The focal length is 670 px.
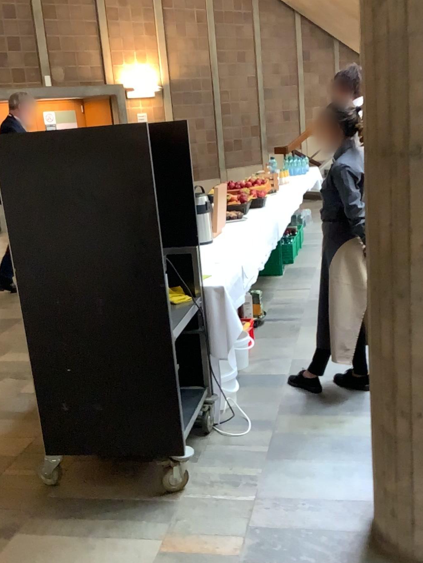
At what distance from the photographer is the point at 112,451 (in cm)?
286

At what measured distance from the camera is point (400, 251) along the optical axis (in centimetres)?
200

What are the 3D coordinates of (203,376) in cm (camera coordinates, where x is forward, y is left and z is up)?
(333, 4, -48)

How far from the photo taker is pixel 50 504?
2.82m

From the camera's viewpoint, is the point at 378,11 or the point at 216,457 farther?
the point at 216,457

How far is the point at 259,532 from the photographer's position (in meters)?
2.49

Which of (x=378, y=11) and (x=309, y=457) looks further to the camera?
(x=309, y=457)

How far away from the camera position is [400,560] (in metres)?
2.25

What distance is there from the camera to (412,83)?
1845 mm

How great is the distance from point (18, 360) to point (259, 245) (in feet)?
6.06

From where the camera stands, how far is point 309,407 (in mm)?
3512

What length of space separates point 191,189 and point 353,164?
0.81m

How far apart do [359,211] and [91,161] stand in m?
1.40

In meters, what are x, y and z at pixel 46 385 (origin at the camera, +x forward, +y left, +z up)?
(2.83, 0.69, -0.44)

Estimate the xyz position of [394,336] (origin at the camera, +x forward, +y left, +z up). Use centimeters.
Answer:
(209, -58, -17)

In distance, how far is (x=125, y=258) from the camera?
260 centimetres

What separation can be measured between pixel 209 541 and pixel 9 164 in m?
1.62

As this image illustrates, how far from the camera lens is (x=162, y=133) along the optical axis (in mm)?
2580

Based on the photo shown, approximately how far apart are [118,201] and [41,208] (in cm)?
32

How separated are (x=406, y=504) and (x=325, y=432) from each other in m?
1.04
